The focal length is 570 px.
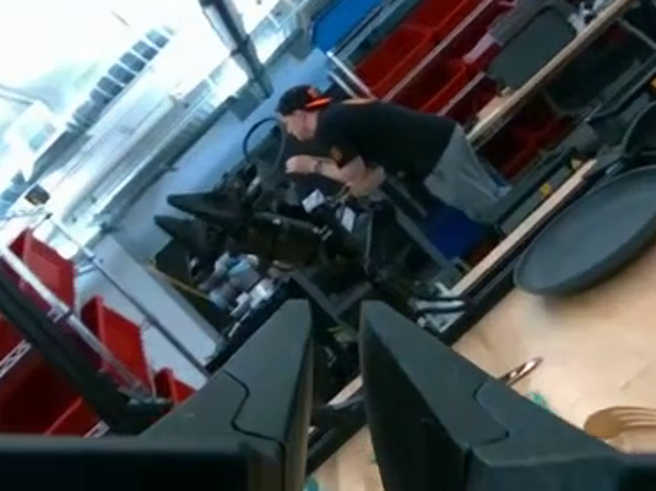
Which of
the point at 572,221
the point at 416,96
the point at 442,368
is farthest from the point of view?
the point at 416,96

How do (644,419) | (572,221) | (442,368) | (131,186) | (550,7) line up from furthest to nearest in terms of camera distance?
1. (131,186)
2. (550,7)
3. (572,221)
4. (644,419)
5. (442,368)

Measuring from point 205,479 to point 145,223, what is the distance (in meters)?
4.78

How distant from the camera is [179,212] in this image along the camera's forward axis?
0.74 m

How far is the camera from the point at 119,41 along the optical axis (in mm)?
3927

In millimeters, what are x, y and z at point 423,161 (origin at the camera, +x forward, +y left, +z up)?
(2778, -450, 404)

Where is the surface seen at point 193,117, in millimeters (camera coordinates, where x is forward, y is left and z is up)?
(4366, 1054, 1000)

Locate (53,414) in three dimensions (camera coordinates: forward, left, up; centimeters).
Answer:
(190.4, 93.9, -57.8)

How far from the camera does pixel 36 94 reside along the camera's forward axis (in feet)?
12.39

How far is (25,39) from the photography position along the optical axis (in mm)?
3332

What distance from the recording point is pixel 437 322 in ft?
2.63

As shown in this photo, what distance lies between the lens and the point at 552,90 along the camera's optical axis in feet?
11.58

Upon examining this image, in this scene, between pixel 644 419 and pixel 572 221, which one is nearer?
pixel 644 419

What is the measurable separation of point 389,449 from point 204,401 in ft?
0.11

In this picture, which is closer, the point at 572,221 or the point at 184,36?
the point at 572,221

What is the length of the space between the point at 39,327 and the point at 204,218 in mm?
338

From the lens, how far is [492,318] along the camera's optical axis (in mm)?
742

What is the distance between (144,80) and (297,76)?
1183 mm

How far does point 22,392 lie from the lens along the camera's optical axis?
1895 millimetres

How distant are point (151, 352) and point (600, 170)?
199.3 cm

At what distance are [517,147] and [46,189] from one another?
3423 mm

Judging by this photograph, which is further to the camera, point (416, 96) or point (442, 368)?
point (416, 96)

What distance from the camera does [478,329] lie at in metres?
0.75
